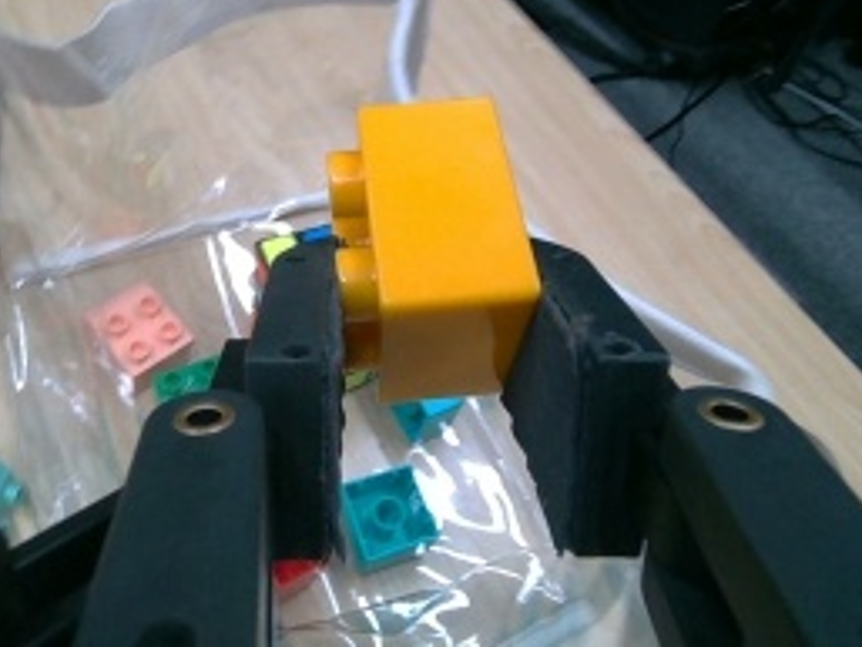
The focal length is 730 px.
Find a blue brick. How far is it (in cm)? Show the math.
Location: (394, 524)
Endpoints: (373, 474), (402, 560)
Size in pixels = √((402 − 373)² + (560 − 474)²) = 91 px
Physical size ≈ 3.4 cm
Depth = focal length × physical size / size in pixels = 730 × 3.4 / 91 = 27.3 cm
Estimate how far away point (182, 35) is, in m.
0.258
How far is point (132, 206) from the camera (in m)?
0.387
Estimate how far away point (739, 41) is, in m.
1.613
